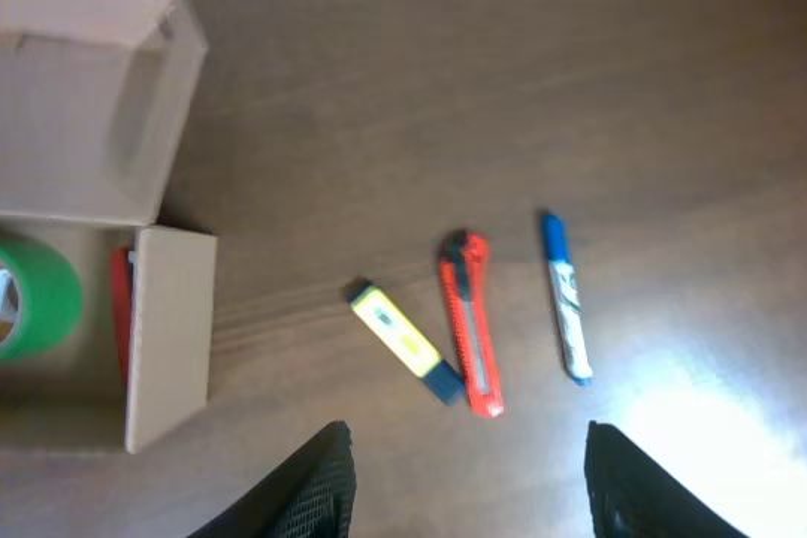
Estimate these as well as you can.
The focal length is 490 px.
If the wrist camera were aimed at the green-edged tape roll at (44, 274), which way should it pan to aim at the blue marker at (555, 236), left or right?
Right.
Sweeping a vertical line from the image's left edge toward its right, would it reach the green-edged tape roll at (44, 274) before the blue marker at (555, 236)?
Yes.
